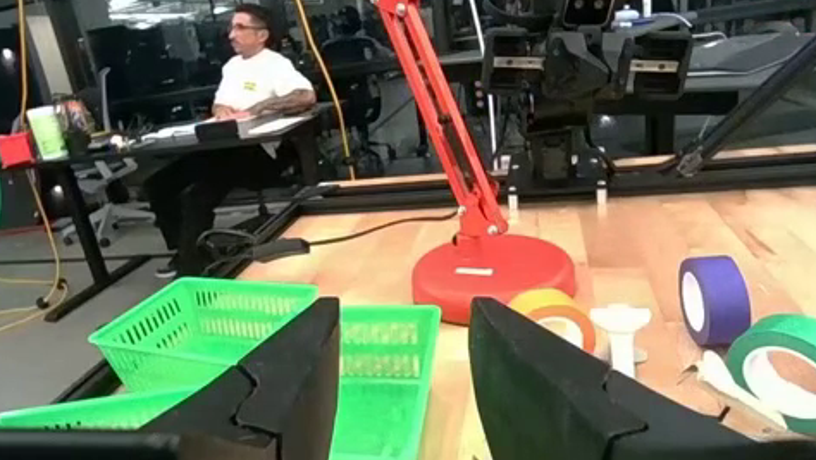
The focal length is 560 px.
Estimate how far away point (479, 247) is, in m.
0.55
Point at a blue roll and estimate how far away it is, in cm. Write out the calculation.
Position in the image: (715, 302)
Edges: (709, 257), (720, 344)
Size in the image = √((720 − 709)² + (344 − 257)²) = 88 px
Actual size ≈ 6.0 cm
Distance = focal length × actual size ÷ size in the image = 560 × 6.0 ÷ 88 = 38.2 cm
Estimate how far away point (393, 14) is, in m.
0.51
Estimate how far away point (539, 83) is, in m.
0.59
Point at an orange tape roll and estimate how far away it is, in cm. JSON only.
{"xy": [570, 321], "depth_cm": 38.2}
